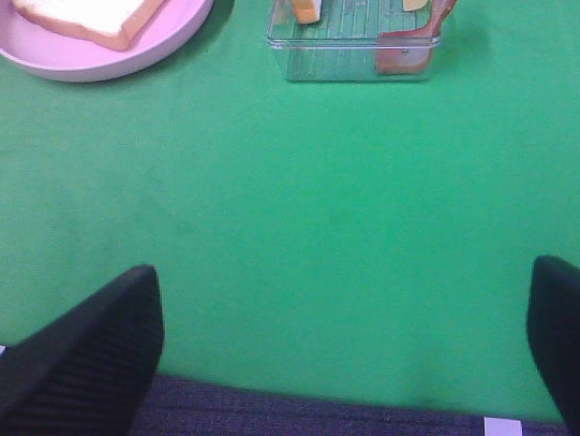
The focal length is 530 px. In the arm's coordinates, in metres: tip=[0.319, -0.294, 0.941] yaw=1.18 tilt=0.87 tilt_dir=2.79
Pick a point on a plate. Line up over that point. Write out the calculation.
Plate: at (50, 55)
Spot straight below the gripper: (346, 393)
Offset right in the image ≈ -0.252 m
Offset up in the image ≈ 0.275 m
Image right, in the arm's axes = (cos(yaw), sin(yaw)) = (cos(1.18), sin(1.18)) = (0.381, 0.925)
Image up, in the arm's axes = (-sin(yaw), cos(yaw)) = (-0.925, 0.381)
Move = offset right × image right + offset up × image up = -0.252 × (0.381, 0.925) + 0.275 × (-0.925, 0.381) = (-0.350, -0.128) m
Target = tip + move = (0.319, -0.294) + (-0.350, -0.128) = (-0.031, -0.422) m
Length of the move = √((-0.350)² + (-0.128)²) = 0.373 m
Lined up before moving (within 0.02 m)? 0.373 ≥ 0.02, so no
